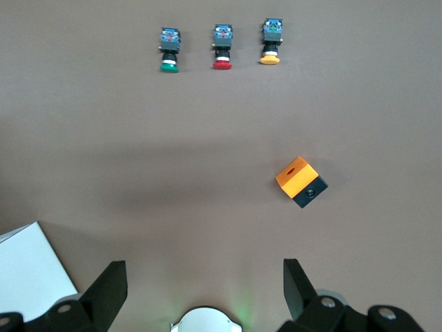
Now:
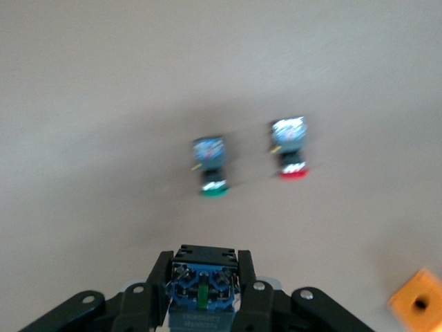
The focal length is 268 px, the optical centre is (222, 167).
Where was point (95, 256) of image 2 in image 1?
[74, 110]
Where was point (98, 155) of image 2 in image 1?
[91, 31]
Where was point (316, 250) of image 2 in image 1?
[232, 130]
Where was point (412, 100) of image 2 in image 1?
[304, 32]
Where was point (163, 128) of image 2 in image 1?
[141, 20]
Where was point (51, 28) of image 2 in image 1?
out of view
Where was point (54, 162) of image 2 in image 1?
[57, 29]
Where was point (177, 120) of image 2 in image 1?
[152, 16]
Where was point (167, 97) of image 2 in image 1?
out of view
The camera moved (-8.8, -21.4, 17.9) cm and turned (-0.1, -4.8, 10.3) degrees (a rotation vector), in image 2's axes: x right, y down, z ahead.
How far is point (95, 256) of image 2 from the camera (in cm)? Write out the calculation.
Same point in image 1: (74, 110)
Lens distortion: small
With the camera's turn undone = (74, 110) rotated by (0.1, 4.8, -10.3) degrees = (95, 136)
Shift in y = 136 − 256 = -120 px
Pixels from centre = 136 − 167 = -31 px
Depth = (focal length × move down − pixels from centre × move ahead) ÷ shift = (268 × (-21.4) − (-31) × 17.9) ÷ (-120) = (-5735.2 − (-554.9)) ÷ (-120) = -5180.3 ÷ (-120) = 43.2 cm
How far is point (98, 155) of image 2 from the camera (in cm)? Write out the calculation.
Same point in image 1: (91, 31)
Lens distortion: small
With the camera's turn undone = (91, 31) rotated by (0.1, 4.8, -10.3) degrees = (97, 58)
Shift in y = 58 − 155 = -97 px
Pixels from centre = 58 − 167 = -109 px
Depth = (focal length × move down − pixels from centre × move ahead) ÷ shift = (268 × (-21.4) − (-109) × 17.9) ÷ (-97) = (-5735.2 − (-1951.1)) ÷ (-97) = -3784.1 ÷ (-97) = 39.0 cm
